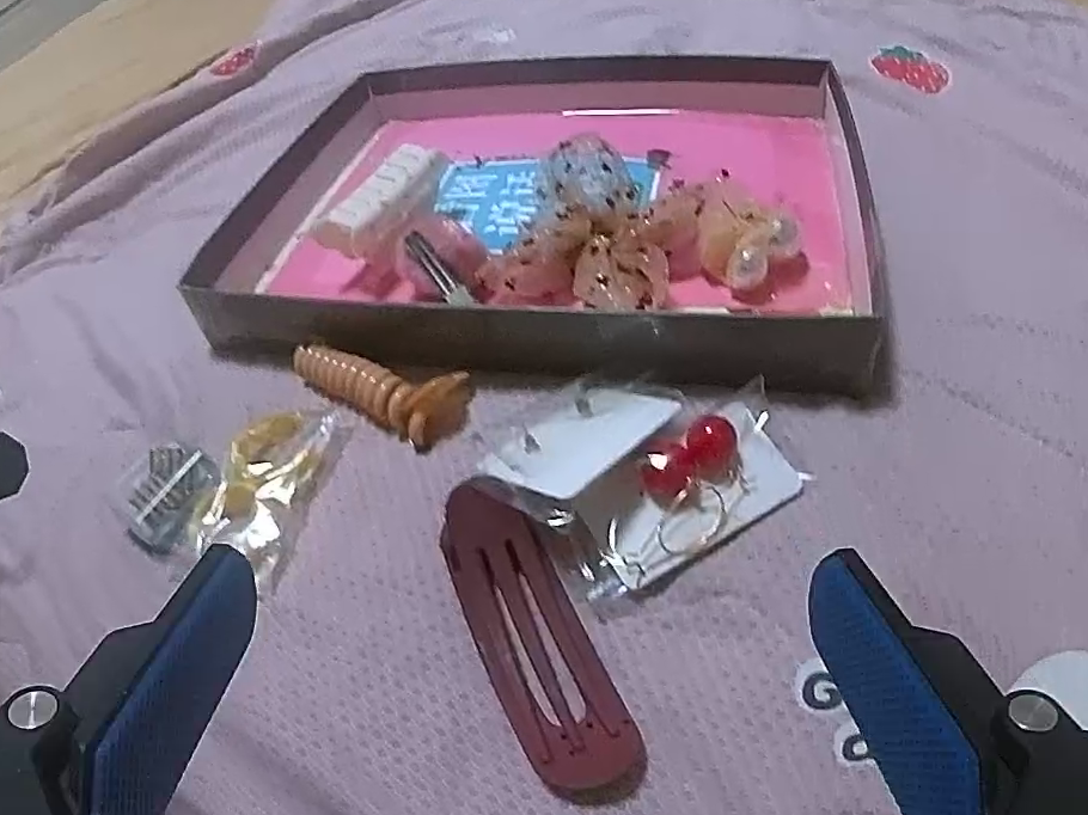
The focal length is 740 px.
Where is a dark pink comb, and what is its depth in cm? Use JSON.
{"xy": [508, 584], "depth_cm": 22.3}
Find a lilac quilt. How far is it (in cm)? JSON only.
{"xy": [1086, 357], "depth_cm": 24.3}
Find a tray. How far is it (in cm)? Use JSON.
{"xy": [774, 121], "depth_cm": 40.7}
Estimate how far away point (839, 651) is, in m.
0.100
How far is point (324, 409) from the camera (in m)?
0.296
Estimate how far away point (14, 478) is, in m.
0.173
